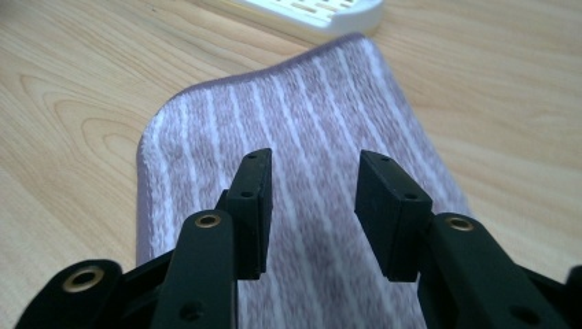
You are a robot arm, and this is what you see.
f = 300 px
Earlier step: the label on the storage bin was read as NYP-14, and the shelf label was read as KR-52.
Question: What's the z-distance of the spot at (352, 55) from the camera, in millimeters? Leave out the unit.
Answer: 203

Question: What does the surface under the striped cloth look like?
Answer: It is a light brown surface with a wood-grain pattern.

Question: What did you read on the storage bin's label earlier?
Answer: The storage bin's label read NYP-14.

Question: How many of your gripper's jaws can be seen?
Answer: Two of my gripper's jaws can be seen.

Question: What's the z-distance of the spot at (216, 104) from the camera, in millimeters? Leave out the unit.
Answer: 190

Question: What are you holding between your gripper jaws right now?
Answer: I am not holding anything between my jaws.

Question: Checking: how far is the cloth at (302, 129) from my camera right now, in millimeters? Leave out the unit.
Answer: 174

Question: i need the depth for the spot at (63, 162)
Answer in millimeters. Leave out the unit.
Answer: 174

